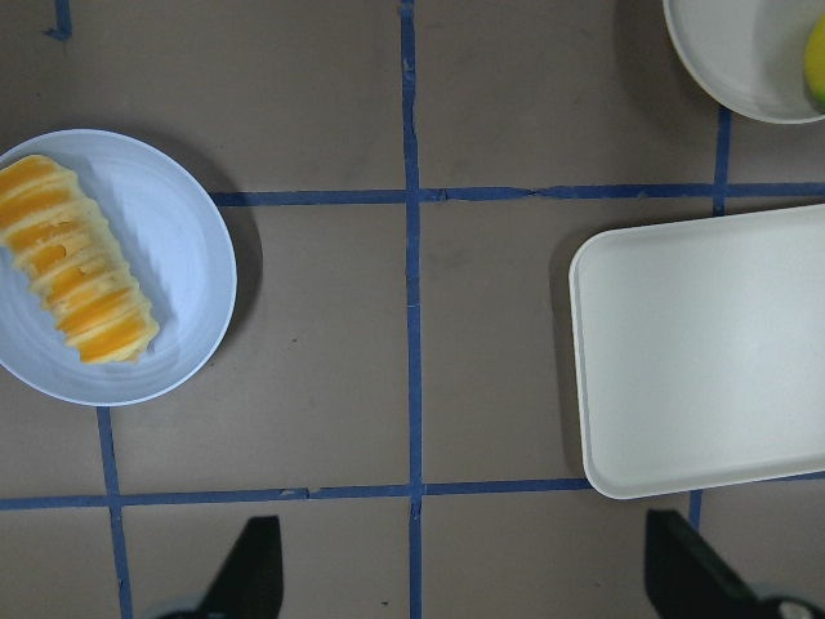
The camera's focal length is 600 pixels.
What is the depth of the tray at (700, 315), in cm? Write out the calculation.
Actual size ≈ 22.2 cm
Edge pixels: (694, 221), (716, 485)
Size in pixels = √((716 − 694)² + (485 − 221)²) = 265 px
Depth = focal length × actual size ÷ size in pixels = 600 × 22.2 ÷ 265 = 50.3 cm
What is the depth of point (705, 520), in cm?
51.0
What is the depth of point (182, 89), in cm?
43.1
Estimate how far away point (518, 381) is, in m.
0.48
